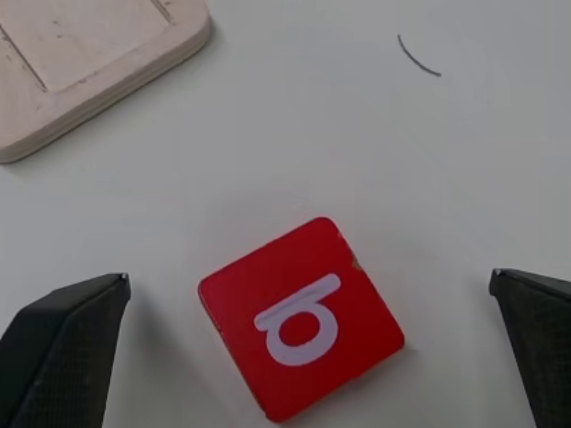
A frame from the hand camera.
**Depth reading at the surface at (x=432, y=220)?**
Close to 0.127 m.

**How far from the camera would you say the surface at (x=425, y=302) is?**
It's about 0.119 m away.

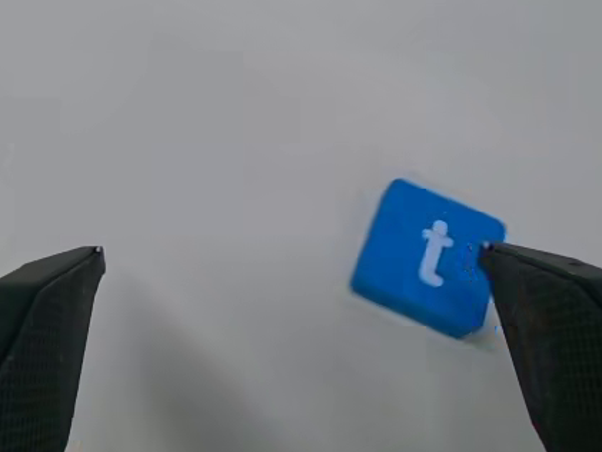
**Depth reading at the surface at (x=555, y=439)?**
Close to 0.085 m.

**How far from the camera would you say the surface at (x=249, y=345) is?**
It's about 0.137 m away.

